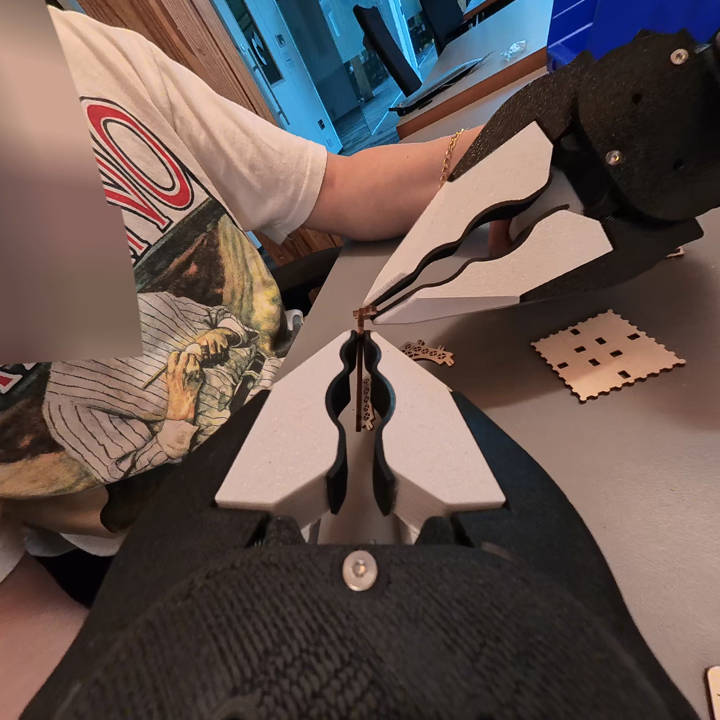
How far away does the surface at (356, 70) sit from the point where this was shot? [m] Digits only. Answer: 4.512
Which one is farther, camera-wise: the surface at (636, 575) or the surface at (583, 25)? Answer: surface at (583, 25)
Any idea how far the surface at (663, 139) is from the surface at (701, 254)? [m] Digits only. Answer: 0.100
